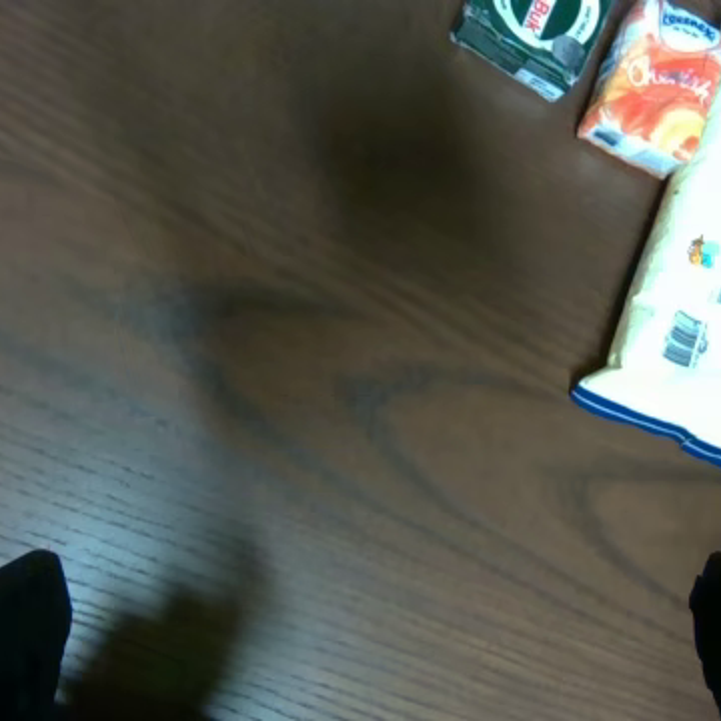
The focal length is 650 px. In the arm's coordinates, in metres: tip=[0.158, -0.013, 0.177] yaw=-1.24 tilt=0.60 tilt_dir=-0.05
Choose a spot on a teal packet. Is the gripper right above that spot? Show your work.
Teal packet: pixel (533, 37)
Going straight down, the gripper lands at: (261, 480)
Offset right in the image ≈ 0.112 m
Offset up in the image ≈ 0.198 m
Image right, in the arm's axes = (cos(yaw), sin(yaw)) = (cos(-1.24), sin(-1.24)) = (0.325, -0.946)
Image up, in the arm's axes = (-sin(yaw), cos(yaw)) = (0.946, 0.325)
Move = offset right · image right + offset up · image up = 0.112 · (0.325, -0.946) + 0.198 · (0.946, 0.325) = (0.224, -0.042) m
Target = tip + move = (0.158, -0.013) + (0.224, -0.042) = (0.382, -0.055) m
Length of the move = √(0.224² + (-0.042)²) = 0.228 m
Lined up (within 0.02 m)? 0.228 ≥ 0.02, so no
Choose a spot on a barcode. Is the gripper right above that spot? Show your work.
Barcode: pixel (683, 339)
Going straight down, the gripper lands at: (261, 480)
Offset right in the image ≈ 0.185 m
Offset up in the image ≈ 0.064 m
Image right, in the arm's axes = (cos(yaw), sin(yaw)) = (cos(-1.24), sin(-1.24)) = (0.325, -0.946)
Image up, in the arm's axes = (-sin(yaw), cos(yaw)) = (0.946, 0.325)
Move = offset right · image right + offset up · image up = 0.185 · (0.325, -0.946) + 0.064 · (0.946, 0.325) = (0.121, -0.154) m
Target = tip + move = (0.158, -0.013) + (0.121, -0.154) = (0.279, -0.167) m
Length of the move = √(0.121² + (-0.154)²) = 0.196 m
Lined up (within 0.02 m)? 0.196 ≥ 0.02, so no
